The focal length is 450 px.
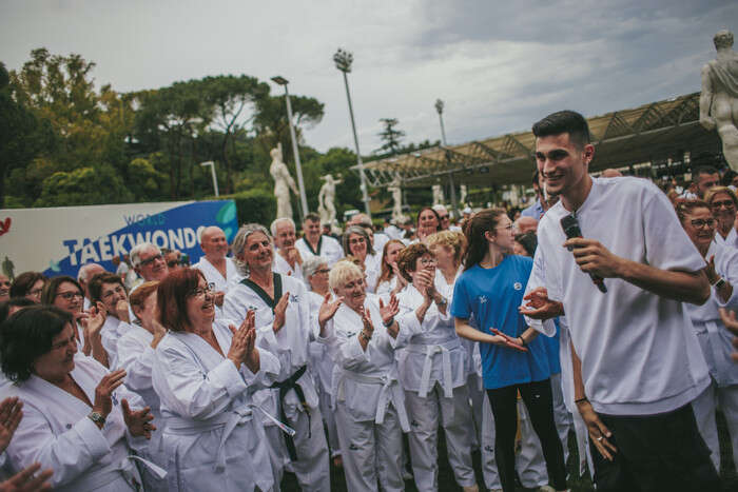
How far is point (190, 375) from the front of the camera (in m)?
2.78

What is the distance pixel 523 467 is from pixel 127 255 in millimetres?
8413

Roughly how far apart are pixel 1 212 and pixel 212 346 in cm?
716

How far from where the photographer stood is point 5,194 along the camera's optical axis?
2402 cm

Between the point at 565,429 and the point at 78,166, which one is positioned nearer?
the point at 565,429

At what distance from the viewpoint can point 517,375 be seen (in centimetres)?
338

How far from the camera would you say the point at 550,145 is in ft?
6.56

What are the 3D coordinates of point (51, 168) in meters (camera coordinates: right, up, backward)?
(-18.14, 4.45, -25.52)

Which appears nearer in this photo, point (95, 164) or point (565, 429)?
point (565, 429)

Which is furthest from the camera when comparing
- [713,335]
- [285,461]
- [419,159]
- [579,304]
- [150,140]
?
[150,140]

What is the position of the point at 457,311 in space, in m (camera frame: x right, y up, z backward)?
(0.71, -0.53, -3.60)

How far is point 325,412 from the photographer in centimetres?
541

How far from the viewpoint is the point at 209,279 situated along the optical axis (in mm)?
5578

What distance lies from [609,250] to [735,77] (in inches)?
259

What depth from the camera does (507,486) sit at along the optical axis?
3.44m

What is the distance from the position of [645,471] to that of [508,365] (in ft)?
4.94

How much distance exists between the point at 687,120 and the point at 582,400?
21737mm

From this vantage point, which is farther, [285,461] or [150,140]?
[150,140]

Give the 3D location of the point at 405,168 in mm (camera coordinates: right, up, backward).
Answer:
(2161, 4635, -26562)

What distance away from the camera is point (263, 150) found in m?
46.2

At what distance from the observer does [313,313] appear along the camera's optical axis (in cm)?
421

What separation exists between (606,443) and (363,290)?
2315 millimetres

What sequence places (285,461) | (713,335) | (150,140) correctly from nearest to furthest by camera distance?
(713,335) < (285,461) < (150,140)
